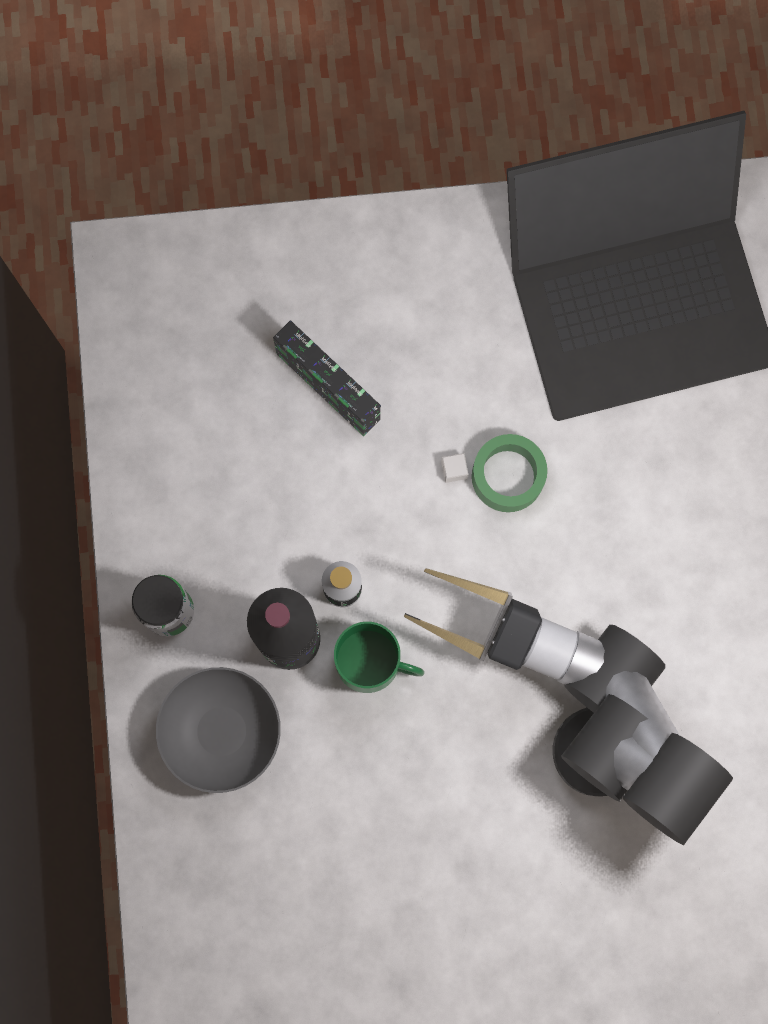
The z-distance from the camera to the box at (327, 378) is 2.32 metres.
From the lens, the bowl at (218, 730) is about 2.32 metres away.
The segment joining the jar at (162, 605) and the box at (327, 378) has a length of 0.40 metres.
The spot at pixel (701, 331) and the spot at pixel (403, 936) sit about 0.97 metres from each other.
